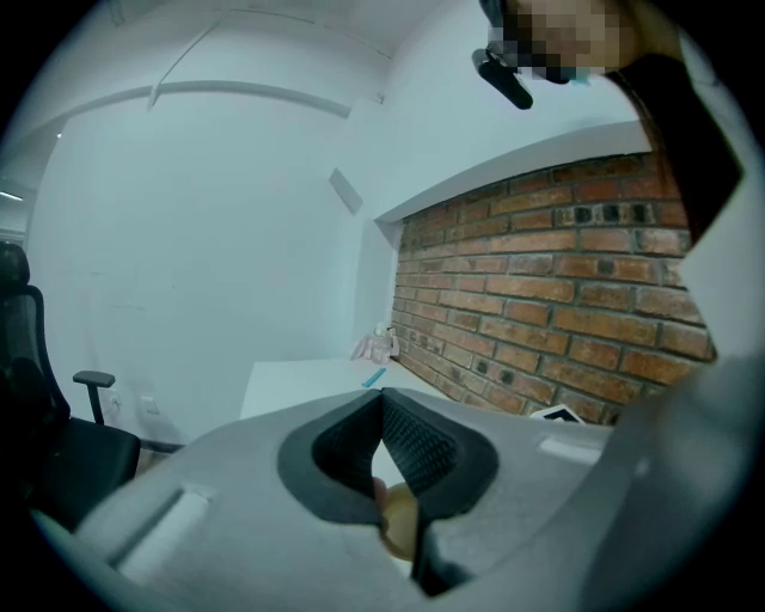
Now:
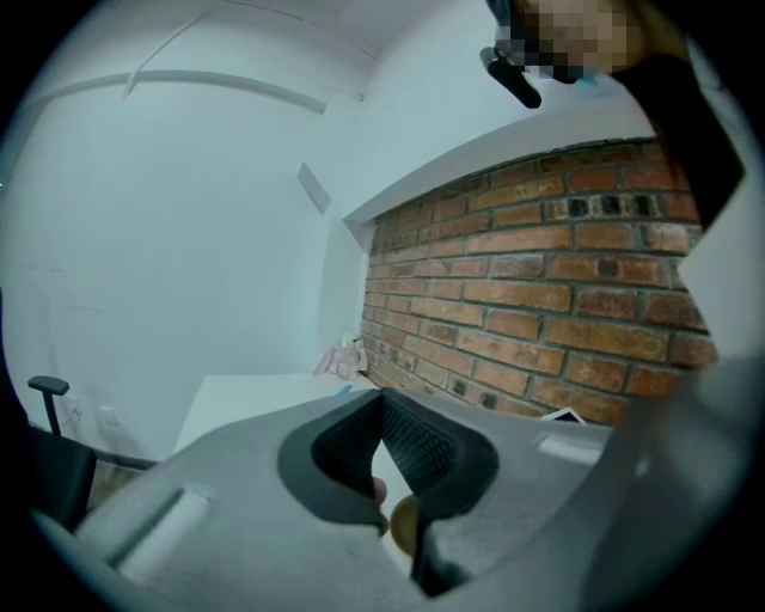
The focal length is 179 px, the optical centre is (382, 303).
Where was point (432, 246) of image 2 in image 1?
[458, 245]
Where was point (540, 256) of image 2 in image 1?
[550, 256]
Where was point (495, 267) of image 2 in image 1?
[513, 264]
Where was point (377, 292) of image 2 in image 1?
[407, 285]
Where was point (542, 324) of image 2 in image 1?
[550, 313]
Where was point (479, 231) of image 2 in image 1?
[500, 233]
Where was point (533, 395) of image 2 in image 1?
[543, 371]
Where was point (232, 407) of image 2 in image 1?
[284, 386]
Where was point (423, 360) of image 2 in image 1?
[450, 344]
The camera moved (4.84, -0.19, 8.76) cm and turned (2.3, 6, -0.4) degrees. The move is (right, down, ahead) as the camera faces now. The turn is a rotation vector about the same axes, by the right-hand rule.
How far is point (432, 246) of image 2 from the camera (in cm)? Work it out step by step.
Match in image 1: (458, 245)
Lens distortion: small
Corrected for the turn = (458, 245) rotated by (-2.3, -6, 0.4) degrees = (436, 255)
Shift in y = 255 - 246 = 9 px, too small to triangulate
Depth: about 51.7 cm
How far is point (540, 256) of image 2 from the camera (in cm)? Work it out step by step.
Match in image 1: (550, 256)
Lens distortion: too large to triangulate
Depth: about 28.0 cm
